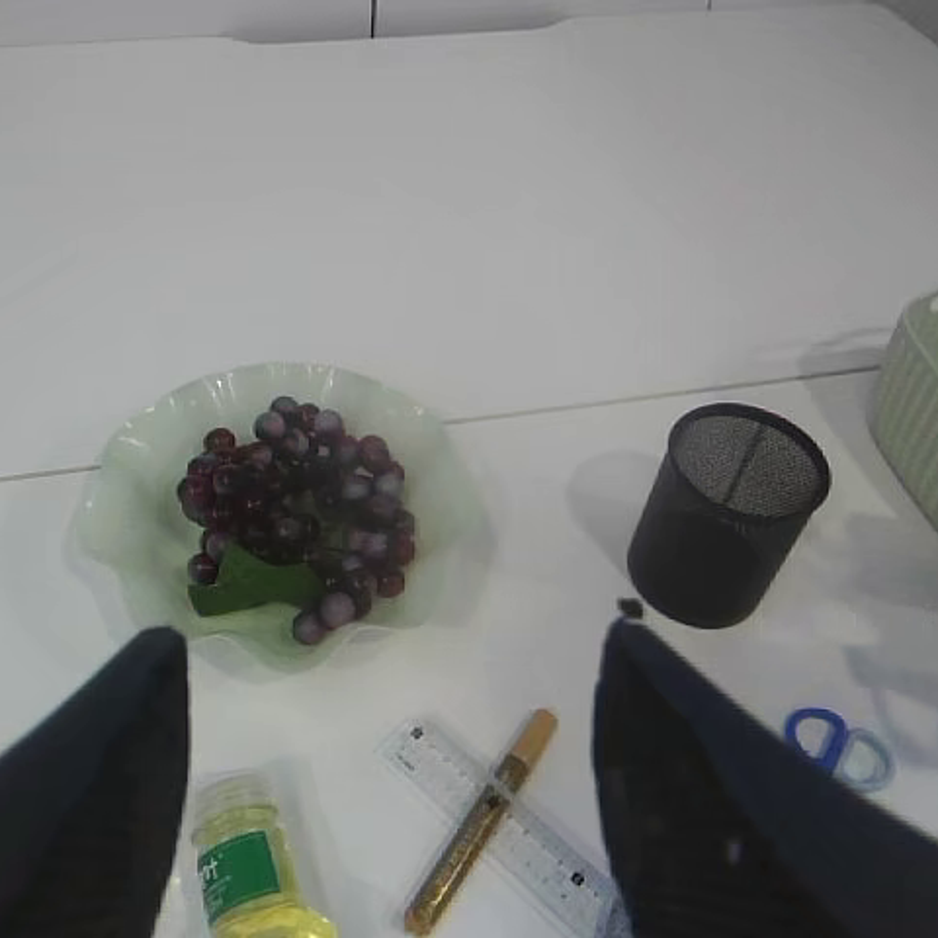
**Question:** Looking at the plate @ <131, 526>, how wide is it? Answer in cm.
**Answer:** Just about 20.7 centimeters.

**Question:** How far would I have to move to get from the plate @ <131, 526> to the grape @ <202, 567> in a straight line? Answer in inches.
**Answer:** I'd say 2.1 inches.

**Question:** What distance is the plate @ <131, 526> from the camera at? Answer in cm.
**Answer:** 54.6 centimeters or so.

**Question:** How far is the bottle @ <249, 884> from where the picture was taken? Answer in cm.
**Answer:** The camera is 40.4 centimeters from the bottle @ <249, 884>.

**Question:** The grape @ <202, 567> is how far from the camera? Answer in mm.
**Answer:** The camera is 526 millimeters from the grape @ <202, 567>.

